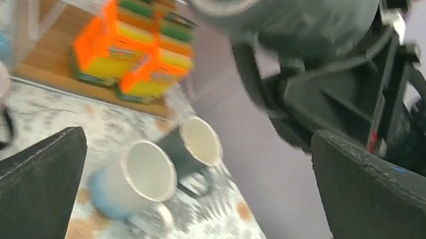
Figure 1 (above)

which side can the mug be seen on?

left

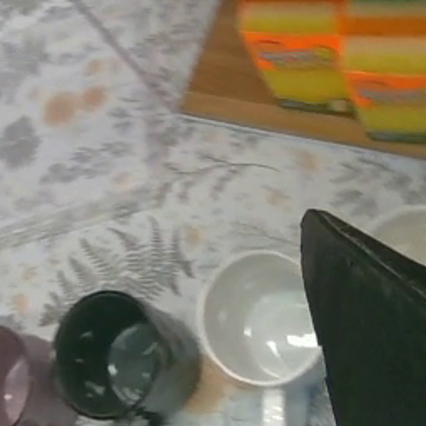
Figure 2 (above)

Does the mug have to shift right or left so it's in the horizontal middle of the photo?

right

